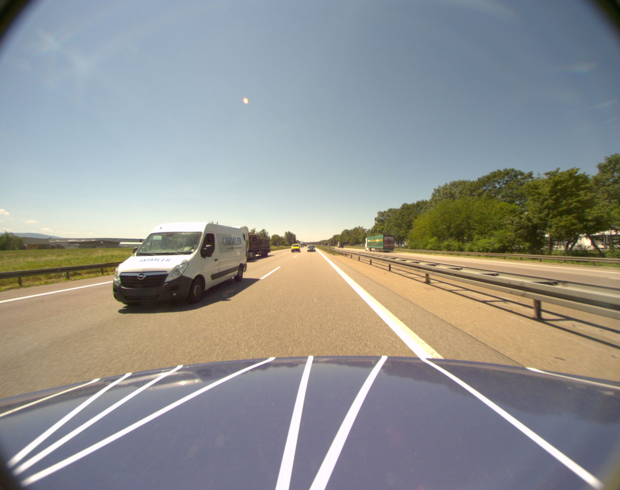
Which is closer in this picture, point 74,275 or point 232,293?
point 232,293

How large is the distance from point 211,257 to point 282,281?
161 inches

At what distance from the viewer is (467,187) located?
53.2 meters

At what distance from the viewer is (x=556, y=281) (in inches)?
397

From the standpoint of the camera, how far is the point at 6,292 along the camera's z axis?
367 inches

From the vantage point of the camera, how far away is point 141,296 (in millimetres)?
5475

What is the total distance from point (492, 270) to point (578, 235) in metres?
17.1

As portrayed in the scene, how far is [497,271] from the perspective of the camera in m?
14.0

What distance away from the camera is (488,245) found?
101 feet

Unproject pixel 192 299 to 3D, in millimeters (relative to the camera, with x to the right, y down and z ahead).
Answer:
(-3248, 1415, 5944)

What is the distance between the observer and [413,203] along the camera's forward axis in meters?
77.3

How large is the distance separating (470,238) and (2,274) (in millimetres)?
51802

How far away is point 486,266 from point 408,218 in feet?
208

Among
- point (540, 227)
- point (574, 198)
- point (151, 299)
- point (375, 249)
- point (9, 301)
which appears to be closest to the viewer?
point (151, 299)

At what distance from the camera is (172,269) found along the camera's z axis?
18.8ft

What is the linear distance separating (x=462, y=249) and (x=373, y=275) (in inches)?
1388

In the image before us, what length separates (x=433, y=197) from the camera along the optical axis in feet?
212

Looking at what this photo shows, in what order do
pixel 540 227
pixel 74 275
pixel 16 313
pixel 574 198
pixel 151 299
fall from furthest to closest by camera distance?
pixel 540 227
pixel 574 198
pixel 74 275
pixel 16 313
pixel 151 299

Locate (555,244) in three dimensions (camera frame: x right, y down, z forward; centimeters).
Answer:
(2824, -29, 2518)

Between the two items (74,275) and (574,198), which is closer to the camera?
(74,275)

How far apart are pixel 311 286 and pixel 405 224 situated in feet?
258

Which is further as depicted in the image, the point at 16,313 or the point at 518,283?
the point at 518,283

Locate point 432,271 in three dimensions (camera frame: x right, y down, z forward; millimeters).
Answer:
(3910, 778, 7024)
